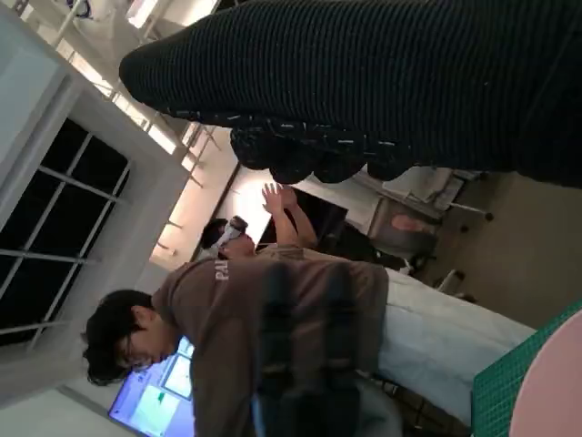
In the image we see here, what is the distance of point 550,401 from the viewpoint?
0.830 ft

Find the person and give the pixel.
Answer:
[229,314]

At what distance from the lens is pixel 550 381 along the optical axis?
0.830 feet

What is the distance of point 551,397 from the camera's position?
253 millimetres
